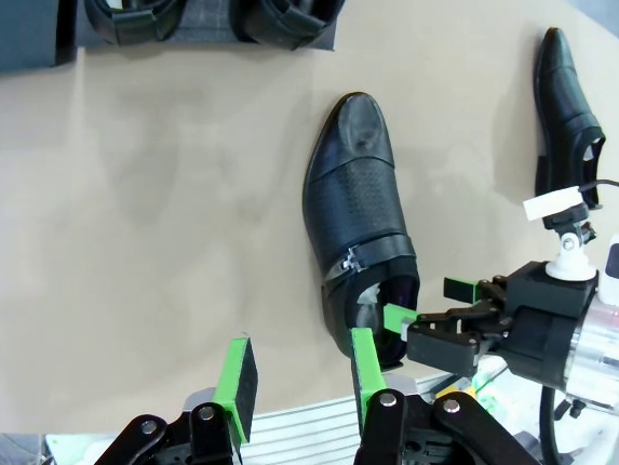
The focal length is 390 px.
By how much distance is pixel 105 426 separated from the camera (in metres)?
0.379

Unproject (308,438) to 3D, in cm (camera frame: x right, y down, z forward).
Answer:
(0.0, 37.9, 65.6)

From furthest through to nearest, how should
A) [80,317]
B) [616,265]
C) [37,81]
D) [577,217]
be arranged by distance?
1. [80,317]
2. [37,81]
3. [577,217]
4. [616,265]

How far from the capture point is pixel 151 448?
86 mm

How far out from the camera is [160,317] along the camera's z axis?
0.378 metres

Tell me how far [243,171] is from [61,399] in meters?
0.331

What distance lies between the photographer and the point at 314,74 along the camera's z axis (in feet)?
1.233

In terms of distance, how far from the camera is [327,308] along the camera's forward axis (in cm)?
39.1

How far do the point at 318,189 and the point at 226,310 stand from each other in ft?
0.518

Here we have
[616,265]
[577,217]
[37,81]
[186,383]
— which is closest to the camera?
[616,265]

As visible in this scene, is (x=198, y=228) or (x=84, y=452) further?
(x=84, y=452)

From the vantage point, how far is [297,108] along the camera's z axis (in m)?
0.378

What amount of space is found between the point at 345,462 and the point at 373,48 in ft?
2.412

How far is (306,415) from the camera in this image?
641mm

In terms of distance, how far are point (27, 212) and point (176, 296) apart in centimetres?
17.6

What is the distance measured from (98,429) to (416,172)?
1.593 ft

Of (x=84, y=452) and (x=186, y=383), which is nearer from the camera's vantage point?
(x=186, y=383)

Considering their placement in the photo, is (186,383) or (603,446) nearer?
(186,383)

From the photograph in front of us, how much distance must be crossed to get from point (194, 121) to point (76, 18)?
152 mm

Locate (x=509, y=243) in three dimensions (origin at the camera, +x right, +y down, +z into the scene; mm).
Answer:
(293, 14, 524)

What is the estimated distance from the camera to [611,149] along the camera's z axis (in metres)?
0.586

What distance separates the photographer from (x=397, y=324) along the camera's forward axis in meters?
0.330

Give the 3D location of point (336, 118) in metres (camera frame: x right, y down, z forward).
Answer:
(0.027, -0.111, 0.371)
